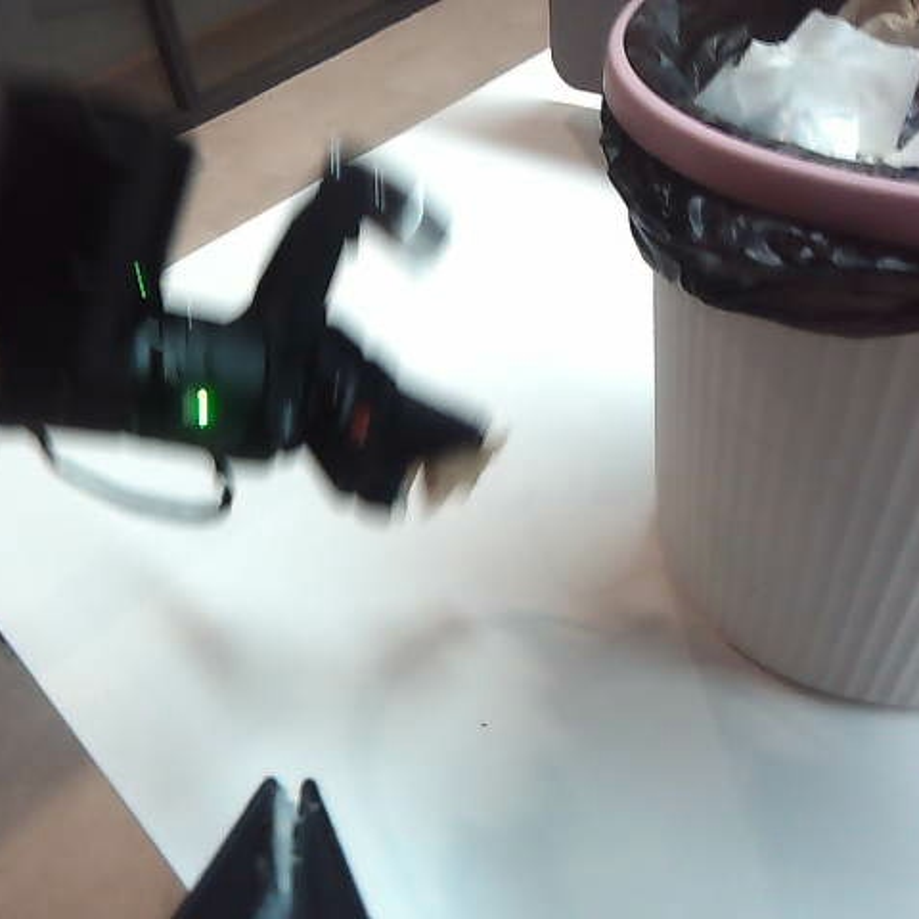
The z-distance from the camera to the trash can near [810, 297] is 0.232 m.
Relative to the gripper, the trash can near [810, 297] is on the right.
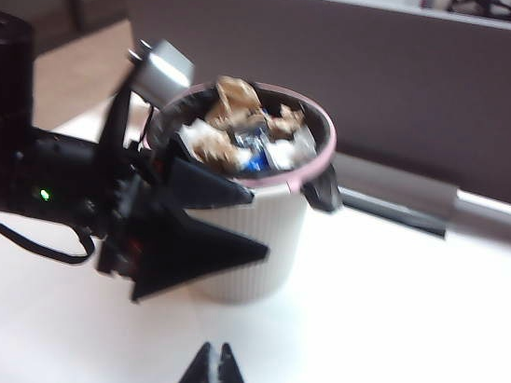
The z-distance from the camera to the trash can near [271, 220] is 0.514 m.
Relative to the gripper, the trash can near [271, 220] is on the right.
